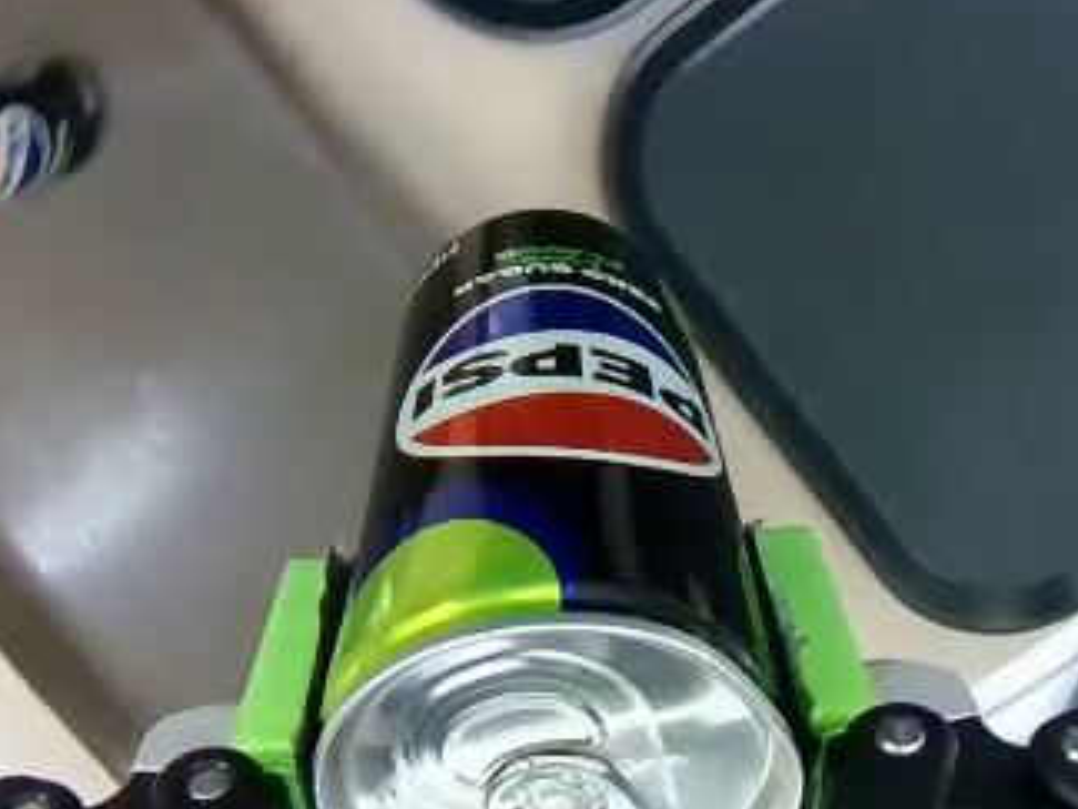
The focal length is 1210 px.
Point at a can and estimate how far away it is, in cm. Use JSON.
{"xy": [557, 757], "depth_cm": 11.6}
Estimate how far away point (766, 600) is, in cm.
13.6
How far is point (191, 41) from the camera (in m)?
0.425
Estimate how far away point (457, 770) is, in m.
0.117
